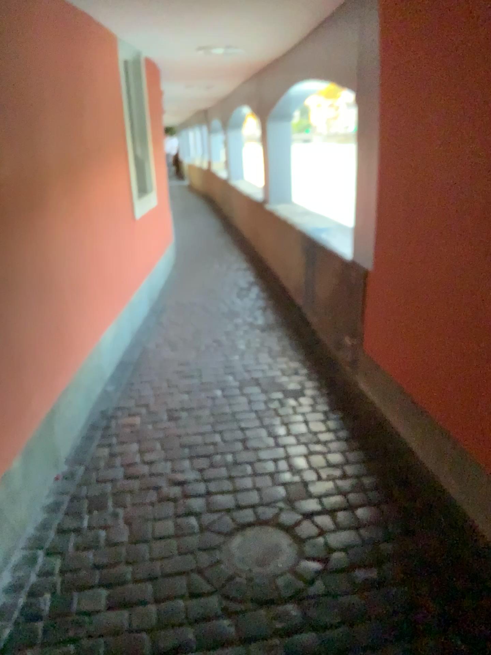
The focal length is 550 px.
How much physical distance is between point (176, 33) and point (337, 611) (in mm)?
3164

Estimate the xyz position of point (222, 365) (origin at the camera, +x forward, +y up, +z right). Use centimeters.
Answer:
(330, -27, -13)

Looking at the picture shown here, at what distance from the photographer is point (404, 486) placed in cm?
214

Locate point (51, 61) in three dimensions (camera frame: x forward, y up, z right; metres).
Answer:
(2.49, 1.17, -0.88)

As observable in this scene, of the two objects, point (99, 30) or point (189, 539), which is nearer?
point (189, 539)

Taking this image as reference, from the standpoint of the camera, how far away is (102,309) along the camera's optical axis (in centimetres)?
313

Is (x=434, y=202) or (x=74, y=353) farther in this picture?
(x=74, y=353)

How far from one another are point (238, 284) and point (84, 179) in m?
2.03

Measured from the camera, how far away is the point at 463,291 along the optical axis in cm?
194

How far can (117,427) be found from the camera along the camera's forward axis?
2699mm

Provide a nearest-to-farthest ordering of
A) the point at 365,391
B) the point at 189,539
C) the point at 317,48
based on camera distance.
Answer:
the point at 189,539 < the point at 365,391 < the point at 317,48

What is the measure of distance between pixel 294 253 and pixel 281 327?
2.80ft

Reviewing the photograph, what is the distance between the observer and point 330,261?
138 inches

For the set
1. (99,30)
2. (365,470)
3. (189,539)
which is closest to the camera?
(189,539)

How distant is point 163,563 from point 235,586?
0.87ft

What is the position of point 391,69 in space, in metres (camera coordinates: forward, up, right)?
(2.37, 1.08, 0.63)

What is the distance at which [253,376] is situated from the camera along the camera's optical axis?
10.4 feet

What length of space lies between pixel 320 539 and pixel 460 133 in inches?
57.7

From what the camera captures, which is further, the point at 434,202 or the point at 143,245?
the point at 143,245

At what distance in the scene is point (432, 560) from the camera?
69.7 inches

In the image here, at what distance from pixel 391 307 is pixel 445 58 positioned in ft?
3.52

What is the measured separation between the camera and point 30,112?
2166 mm

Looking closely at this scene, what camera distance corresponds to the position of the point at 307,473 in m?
2.26
